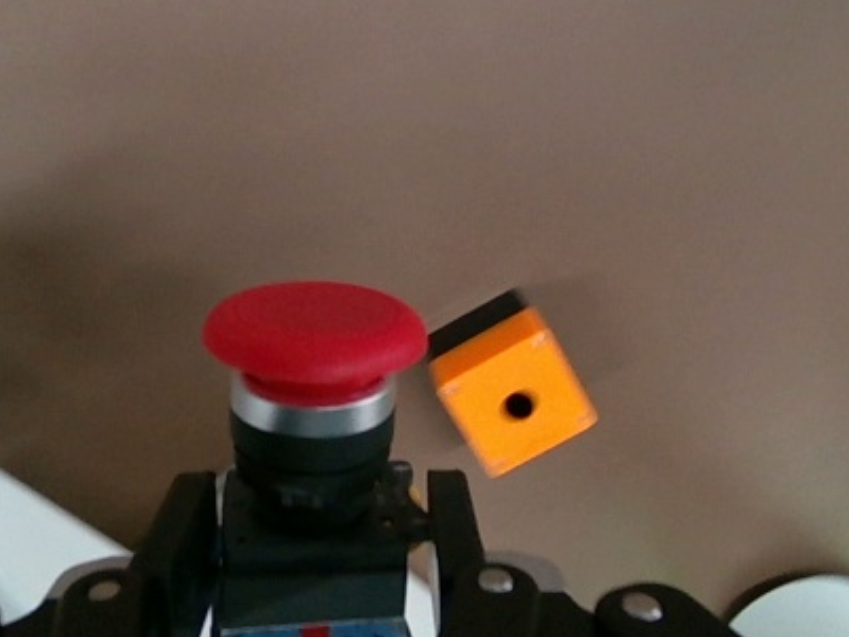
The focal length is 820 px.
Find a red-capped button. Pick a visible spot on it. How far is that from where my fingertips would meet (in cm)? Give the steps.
Where the fingertips would meet: pixel (319, 513), depth ~ 16.4 cm
Red-capped button: pixel (314, 343), depth ~ 13.5 cm
Forward = object depth - fingertip depth = 13.5 - 16.4 = -2.9 cm
Right of the fingertips ~ 0.1 cm
Down from the fingertips ~ -3.9 cm
Straight-line distance = sqrt(forward**2 + right**2 + down**2) = sqrt((-2.9)**2 + 0.1**2 + (-3.9)**2) = 4.9 cm
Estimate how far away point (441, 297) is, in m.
0.532
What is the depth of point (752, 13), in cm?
49.1
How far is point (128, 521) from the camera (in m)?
0.563
